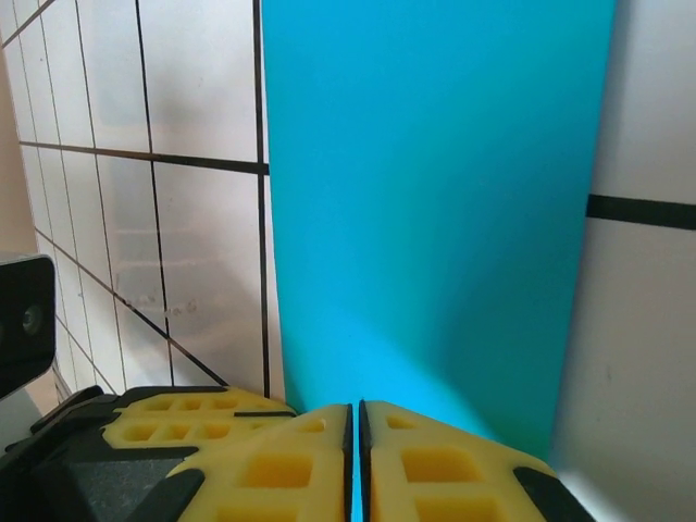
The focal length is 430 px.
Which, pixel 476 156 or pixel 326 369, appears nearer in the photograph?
pixel 476 156

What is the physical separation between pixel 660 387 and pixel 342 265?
79mm

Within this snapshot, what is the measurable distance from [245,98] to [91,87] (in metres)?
0.182

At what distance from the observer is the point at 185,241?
0.668ft

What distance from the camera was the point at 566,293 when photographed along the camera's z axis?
81 mm

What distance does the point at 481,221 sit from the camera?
0.091m

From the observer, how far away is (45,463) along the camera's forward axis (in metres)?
0.129

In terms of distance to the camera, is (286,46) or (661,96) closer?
(661,96)

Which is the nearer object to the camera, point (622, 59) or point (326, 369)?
point (622, 59)

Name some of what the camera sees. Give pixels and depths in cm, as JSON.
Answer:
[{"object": "paper", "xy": [435, 196], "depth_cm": 9.8}]

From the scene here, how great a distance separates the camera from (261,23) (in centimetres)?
13.3

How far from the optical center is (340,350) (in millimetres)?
133

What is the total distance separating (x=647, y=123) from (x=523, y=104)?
2.1 centimetres

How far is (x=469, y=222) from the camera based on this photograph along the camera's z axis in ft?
0.306

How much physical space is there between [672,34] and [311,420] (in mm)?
86

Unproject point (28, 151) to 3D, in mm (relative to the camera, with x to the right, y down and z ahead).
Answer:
(-348, -124, 464)

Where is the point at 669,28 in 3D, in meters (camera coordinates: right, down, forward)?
(0.048, -0.035, 0.064)

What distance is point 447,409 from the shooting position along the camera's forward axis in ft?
0.349
